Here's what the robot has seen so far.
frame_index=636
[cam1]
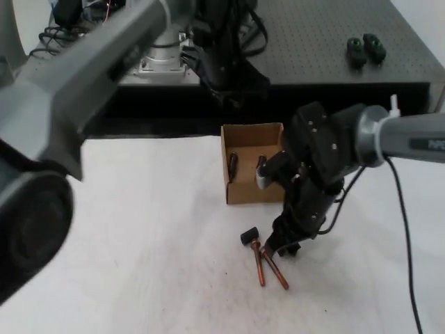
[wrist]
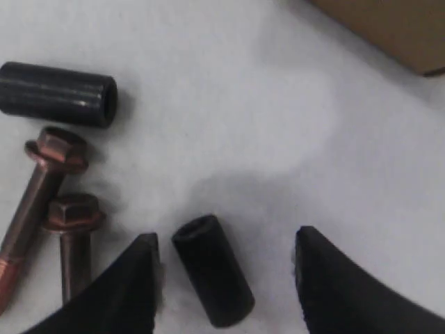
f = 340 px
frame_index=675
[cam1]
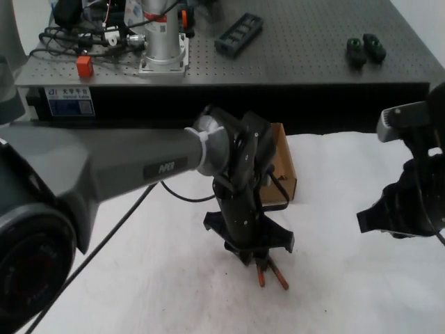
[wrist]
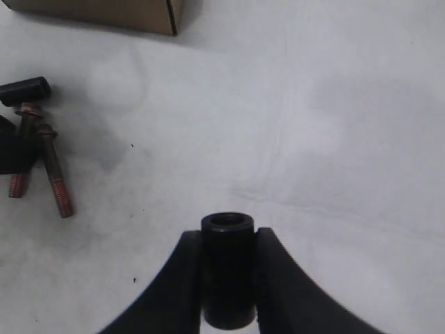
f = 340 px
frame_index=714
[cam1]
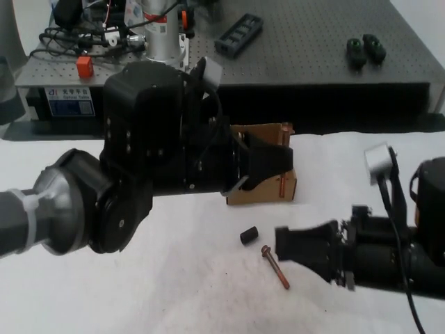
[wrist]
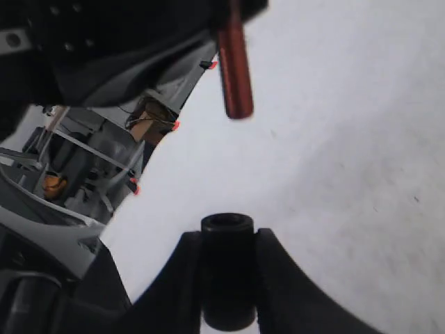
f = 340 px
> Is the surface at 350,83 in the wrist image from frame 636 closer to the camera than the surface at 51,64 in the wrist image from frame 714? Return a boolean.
true
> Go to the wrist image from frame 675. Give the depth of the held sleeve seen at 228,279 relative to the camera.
approx. 10.3 cm
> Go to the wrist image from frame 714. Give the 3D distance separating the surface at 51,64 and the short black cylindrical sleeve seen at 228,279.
approx. 12.0 cm
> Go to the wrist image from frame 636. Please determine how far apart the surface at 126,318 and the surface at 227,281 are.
approx. 4.0 cm
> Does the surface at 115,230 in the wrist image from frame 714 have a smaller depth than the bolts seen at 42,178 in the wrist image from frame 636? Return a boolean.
false
